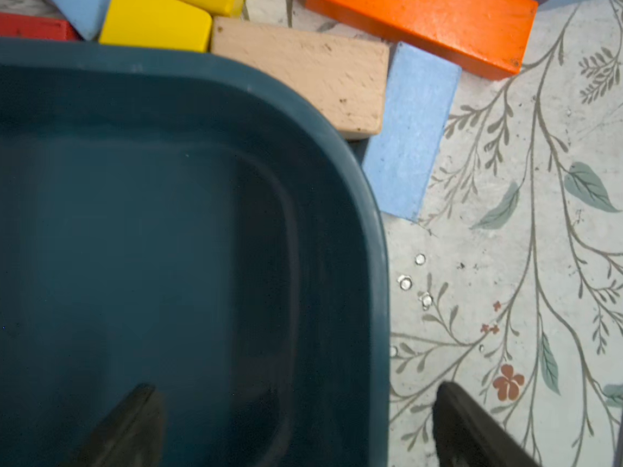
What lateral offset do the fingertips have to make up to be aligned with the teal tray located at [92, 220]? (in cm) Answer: 7.9 left
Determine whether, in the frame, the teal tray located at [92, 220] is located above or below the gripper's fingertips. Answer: above
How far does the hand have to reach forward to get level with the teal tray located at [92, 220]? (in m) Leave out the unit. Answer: 0.054
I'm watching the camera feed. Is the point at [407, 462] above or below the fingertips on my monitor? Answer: below
